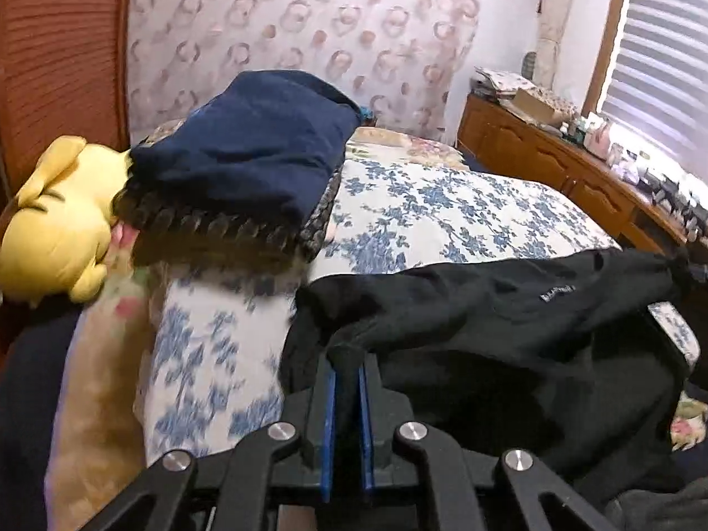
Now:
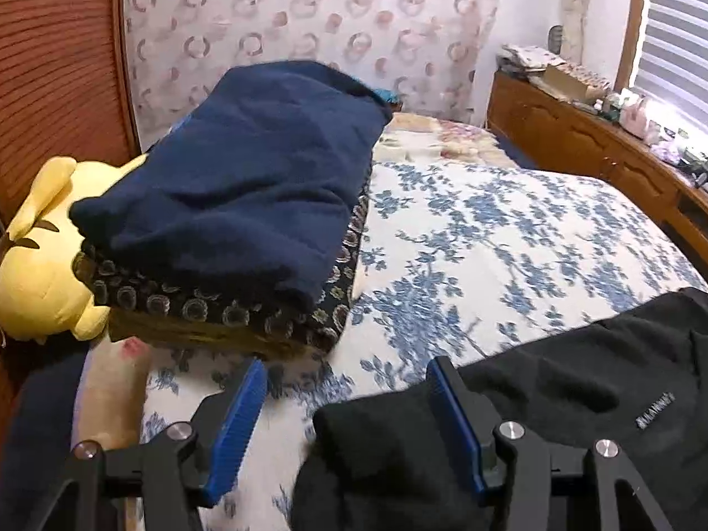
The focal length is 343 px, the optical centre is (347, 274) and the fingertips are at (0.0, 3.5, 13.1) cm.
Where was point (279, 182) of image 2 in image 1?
[281, 151]
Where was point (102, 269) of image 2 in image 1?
[144, 199]
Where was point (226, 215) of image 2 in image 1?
[245, 166]
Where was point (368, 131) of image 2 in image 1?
[345, 129]
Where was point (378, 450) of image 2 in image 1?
[351, 298]
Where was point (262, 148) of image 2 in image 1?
[268, 130]
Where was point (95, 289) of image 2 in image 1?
[135, 217]
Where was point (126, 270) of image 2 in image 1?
[166, 200]
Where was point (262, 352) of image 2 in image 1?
[258, 268]
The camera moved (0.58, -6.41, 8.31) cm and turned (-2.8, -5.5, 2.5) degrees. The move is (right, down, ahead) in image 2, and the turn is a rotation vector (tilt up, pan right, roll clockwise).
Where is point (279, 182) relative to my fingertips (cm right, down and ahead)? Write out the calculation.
Match in image 1: (281, 151)
Lens distortion: too large to triangulate
Depth by eye ≈ 19.8 cm
Right of the camera ≈ -4.1 cm
Down from the camera ≈ -5.5 cm
From the fingertips = (right, down, depth) − fingertips = (-4.1, -5.5, 19.8) − (0.0, 3.5, 13.1) = (-4.1, -9.0, 6.7) cm
Would closing now pinch that exact spot? no
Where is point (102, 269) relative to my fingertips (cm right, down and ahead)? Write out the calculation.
Match in image 1: (144, 199)
Lens distortion: too large to triangulate
Depth by eye ≈ 17.6 cm
Right of the camera ≈ -15.4 cm
Down from the camera ≈ -0.3 cm
From the fingertips = (right, down, depth) − fingertips = (-15.4, -0.3, 17.6) − (0.0, 3.5, 13.1) = (-15.4, -3.8, 4.5) cm
Would closing now pinch that exact spot? no
